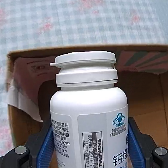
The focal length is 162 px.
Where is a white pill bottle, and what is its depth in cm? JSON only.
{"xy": [88, 128], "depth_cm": 7.4}
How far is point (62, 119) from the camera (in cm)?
7.8
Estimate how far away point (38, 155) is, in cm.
7.3
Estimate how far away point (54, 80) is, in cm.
22.4
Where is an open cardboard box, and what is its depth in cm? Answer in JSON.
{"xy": [12, 117], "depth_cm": 12.3}
